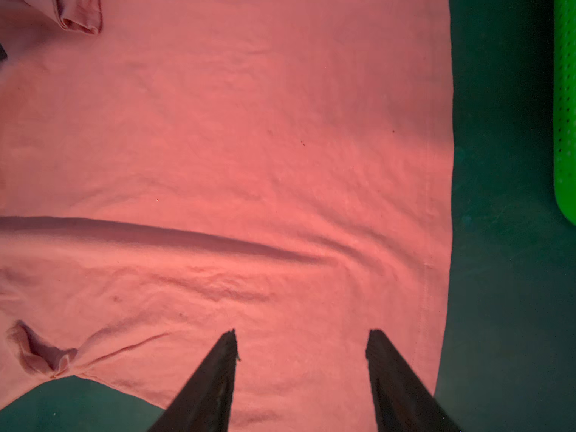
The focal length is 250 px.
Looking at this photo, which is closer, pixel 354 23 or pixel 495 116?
pixel 495 116

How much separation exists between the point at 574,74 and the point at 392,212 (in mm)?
150

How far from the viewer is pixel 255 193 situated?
0.26 m

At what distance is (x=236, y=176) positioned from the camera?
0.26 metres

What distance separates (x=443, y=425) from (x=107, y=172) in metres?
0.36

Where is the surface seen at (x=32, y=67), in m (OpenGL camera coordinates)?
(-0.316, 0.173, -0.316)

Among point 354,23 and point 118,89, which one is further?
point 118,89

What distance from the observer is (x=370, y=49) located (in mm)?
229

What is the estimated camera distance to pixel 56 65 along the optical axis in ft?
1.02

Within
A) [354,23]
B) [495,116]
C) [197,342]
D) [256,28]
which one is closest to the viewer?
[495,116]

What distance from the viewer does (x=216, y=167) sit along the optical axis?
26.8cm

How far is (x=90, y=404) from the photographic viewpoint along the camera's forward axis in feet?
1.06

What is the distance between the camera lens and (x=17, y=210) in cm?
33.3

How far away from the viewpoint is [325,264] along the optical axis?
0.807ft

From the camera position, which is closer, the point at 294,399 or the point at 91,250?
the point at 294,399

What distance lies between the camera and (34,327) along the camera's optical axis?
334 millimetres

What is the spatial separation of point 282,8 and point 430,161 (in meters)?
0.20

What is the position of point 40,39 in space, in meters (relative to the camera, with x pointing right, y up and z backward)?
(-0.304, 0.203, -0.313)

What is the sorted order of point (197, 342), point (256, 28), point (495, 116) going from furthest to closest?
point (197, 342)
point (256, 28)
point (495, 116)

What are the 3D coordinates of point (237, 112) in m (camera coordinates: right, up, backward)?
(-0.052, 0.101, -0.260)

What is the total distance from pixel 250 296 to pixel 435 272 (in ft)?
0.58

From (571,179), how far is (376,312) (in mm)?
174

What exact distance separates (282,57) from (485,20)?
0.591ft
